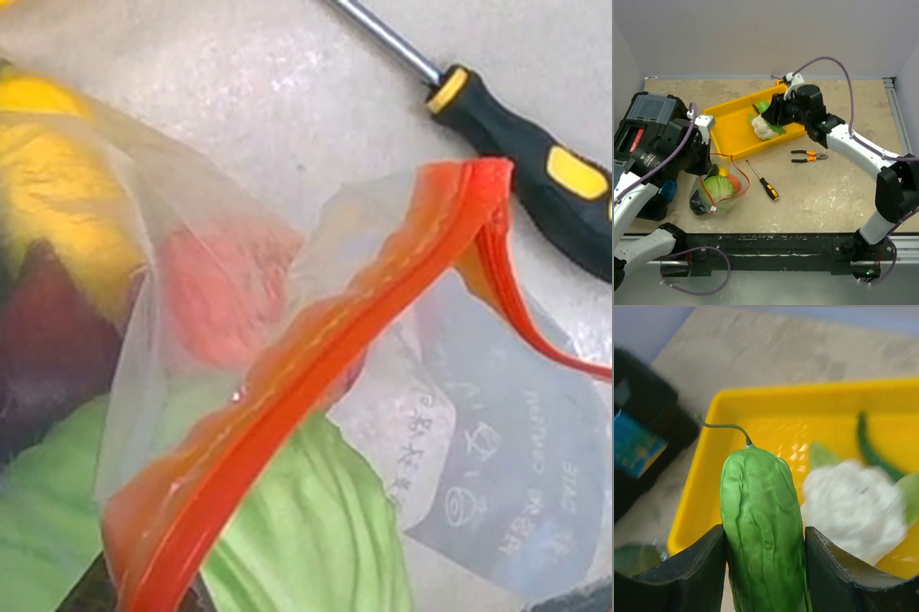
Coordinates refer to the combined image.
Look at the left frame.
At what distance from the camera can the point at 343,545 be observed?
20.7cm

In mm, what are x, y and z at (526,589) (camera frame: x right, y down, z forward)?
(83, 109, 400)

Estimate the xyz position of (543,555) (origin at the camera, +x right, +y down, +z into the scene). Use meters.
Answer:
(0.089, 0.096, 0.401)

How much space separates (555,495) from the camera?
1.307ft

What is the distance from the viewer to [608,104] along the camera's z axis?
39.0 cm

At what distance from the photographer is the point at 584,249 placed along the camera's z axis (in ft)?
1.210

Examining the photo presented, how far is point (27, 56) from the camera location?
1.092 ft

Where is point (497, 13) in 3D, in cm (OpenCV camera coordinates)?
(6.4, -10.0, 37.5)

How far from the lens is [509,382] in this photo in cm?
38.8

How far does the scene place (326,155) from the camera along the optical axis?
363mm

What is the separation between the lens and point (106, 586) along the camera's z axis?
11.7 cm

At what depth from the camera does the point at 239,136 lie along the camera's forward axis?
1.160 feet
